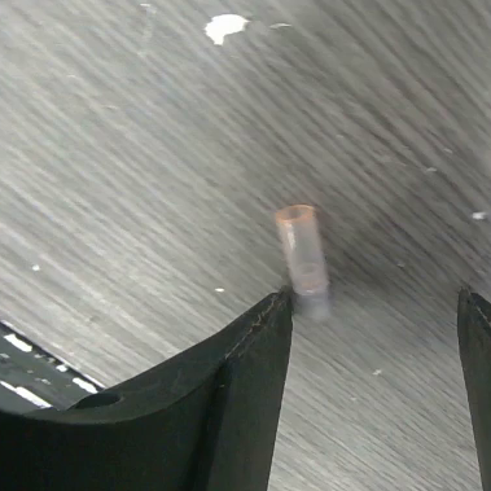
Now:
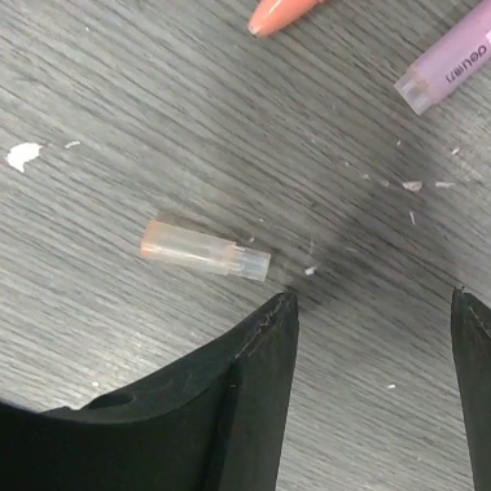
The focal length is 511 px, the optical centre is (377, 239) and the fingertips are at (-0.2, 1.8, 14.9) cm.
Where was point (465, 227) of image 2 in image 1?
out of view
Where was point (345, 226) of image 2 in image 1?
out of view
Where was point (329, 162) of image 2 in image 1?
out of view
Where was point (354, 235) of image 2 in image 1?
out of view
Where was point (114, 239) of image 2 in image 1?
[290, 138]
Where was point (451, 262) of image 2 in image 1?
out of view
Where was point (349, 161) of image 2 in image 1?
out of view
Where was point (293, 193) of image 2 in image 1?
out of view
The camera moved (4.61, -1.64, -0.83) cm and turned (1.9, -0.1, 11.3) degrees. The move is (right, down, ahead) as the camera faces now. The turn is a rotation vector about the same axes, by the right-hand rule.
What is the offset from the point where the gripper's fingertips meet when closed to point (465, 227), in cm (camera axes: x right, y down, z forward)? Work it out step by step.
Same point in image 1: out of view, so can't triangulate
Depth ≈ 14.6 cm
Right of the camera = (x - centre x) · depth / focal length = (465 - 377) · 14.6 / 511 = 2.5 cm
Down from the camera = (y - centre y) · depth / focal length = (227 - 239) · 14.6 / 511 = -0.3 cm
From the fingertips = (right, down, depth) - fingertips = (2.5, -0.3, 14.6) - (-0.2, 1.8, 14.9) = (2.7, -2.1, -0.3) cm
Between the fingers? maybe
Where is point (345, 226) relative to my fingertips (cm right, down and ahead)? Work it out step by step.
Same point in image 1: out of view, so can't triangulate
Depth ≈ 14.3 cm
Right of the camera = (x - centre x) · depth / focal length = (345 - 377) · 14.3 / 511 = -0.9 cm
Down from the camera = (y - centre y) · depth / focal length = (226 - 239) · 14.3 / 511 = -0.4 cm
From the fingertips = (right, down, depth) - fingertips = (-0.9, -0.4, 14.3) - (-0.2, 1.8, 14.9) = (-0.7, -2.2, -0.6) cm
Between the fingers? no
